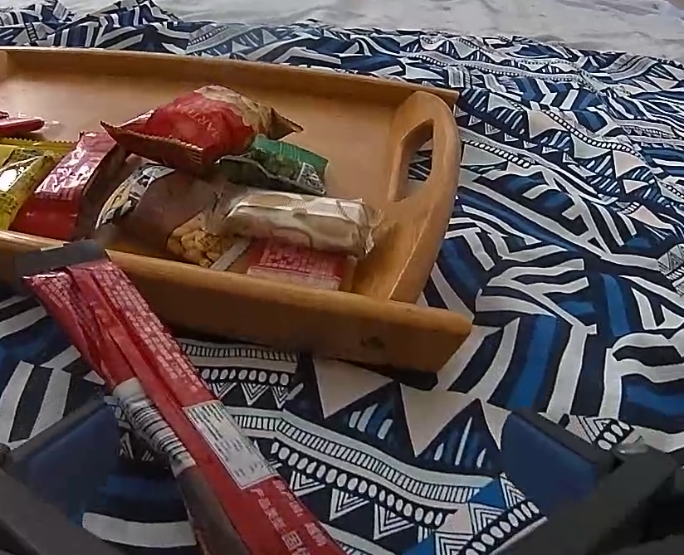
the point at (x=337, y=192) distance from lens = 303 mm
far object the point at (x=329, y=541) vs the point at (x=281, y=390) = the point at (x=281, y=390)
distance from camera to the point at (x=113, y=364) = 164 mm
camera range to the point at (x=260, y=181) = 260 mm
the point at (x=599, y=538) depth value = 65 mm
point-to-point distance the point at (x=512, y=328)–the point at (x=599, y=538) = 163 mm
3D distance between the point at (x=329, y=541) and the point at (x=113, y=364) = 76 mm
